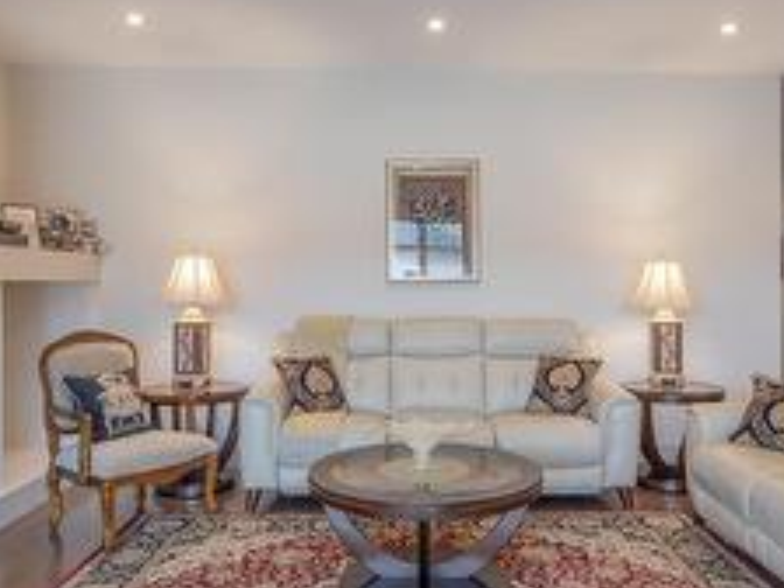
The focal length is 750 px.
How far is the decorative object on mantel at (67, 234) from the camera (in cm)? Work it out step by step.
Opposite edges: (38, 226), (102, 235)
True size ≈ 38.0 cm
Size in the image = √((102 - 38)² + (235 - 226)²) = 65 px
Depth = focal length × true size / size in the image = 750 × 38.0 / 65 = 438.5 cm
